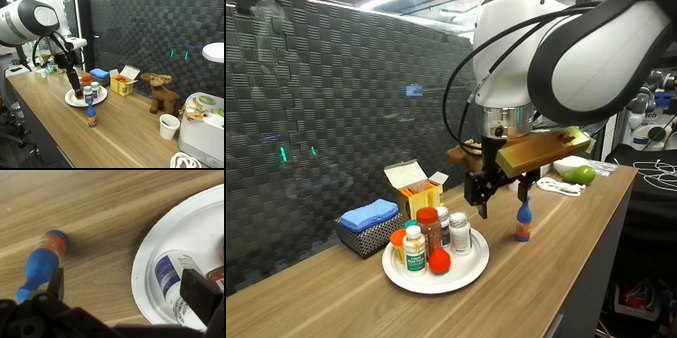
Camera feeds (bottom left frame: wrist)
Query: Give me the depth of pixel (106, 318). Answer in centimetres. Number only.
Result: 33.5
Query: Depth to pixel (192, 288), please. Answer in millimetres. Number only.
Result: 154
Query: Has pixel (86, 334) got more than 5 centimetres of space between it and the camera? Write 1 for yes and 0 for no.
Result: 1
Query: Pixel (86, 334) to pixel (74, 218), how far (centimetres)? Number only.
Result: 19.2
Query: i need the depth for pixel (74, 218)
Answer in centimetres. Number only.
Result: 25.8
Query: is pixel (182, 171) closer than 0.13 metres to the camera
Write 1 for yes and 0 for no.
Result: 0
